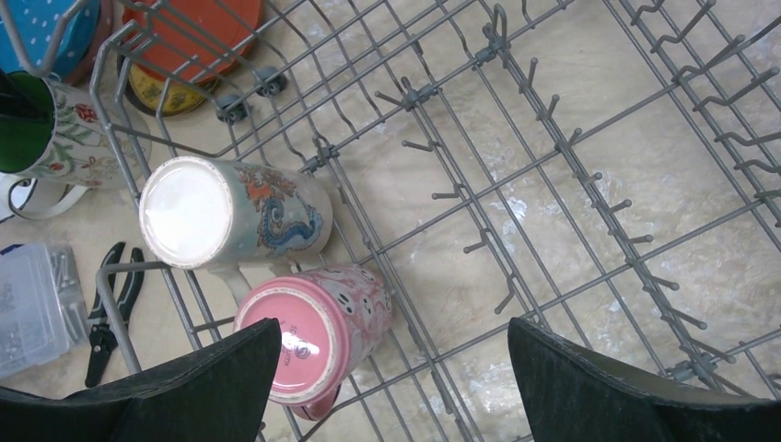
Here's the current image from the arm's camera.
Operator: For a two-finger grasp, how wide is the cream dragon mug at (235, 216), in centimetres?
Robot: 8.8
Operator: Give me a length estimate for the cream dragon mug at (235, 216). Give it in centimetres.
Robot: 15.2
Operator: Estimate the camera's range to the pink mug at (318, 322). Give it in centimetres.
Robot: 25.6
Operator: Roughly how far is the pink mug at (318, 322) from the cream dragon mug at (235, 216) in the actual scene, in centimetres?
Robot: 8.5
